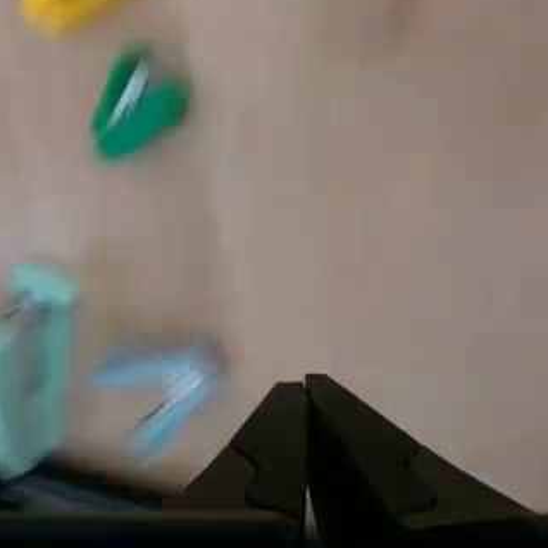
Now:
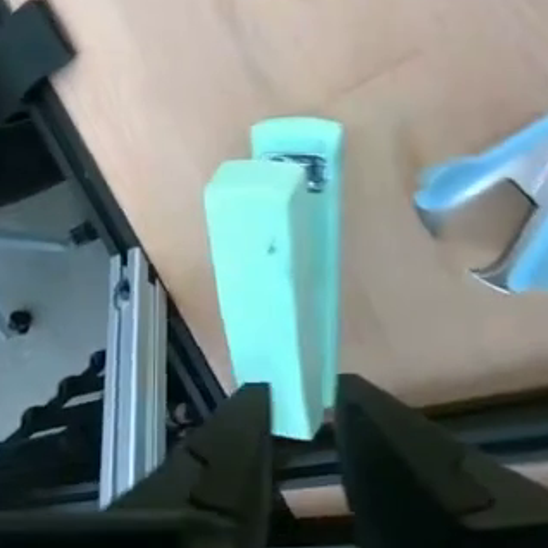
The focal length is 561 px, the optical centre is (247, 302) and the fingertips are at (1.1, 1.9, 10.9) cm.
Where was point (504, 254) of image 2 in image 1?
[139, 424]
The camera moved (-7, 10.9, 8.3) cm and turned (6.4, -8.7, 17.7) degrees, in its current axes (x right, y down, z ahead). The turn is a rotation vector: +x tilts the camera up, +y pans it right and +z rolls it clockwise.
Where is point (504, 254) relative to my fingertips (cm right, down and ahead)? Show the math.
Same point in image 1: (139, 424)
Lens distortion: small
Corrected for the turn = (139, 424) rotated by (-6.4, 8.7, -17.7) degrees = (275, 504)
Shift in y = 504 − 254 = 250 px
Pixels from centre = 504 − 302 = 202 px
Depth = (focal length × move down − pixels from centre × move ahead) ÷ shift = (561 × 10.9 − 202 × 8.3) ÷ 250 = (6114.9 − 1676.6) ÷ 250 = 4438.3 ÷ 250 = 17.8 cm
Right of the camera = (x − centre x) × depth ÷ focal length = (504 − 247) × 17.8 ÷ 561 = 8.2 cm
Down from the camera = (y − centre y) × depth ÷ focal length = (254 − 302) × 17.8 ÷ 561 = -1.5 cm
Offset = (right, down, depth) − fingertips = (8.2, -1.5, 17.8) − (1.1, 1.9, 10.9) = (7.1, -3.4, 6.9) cm
Between the fingers? no
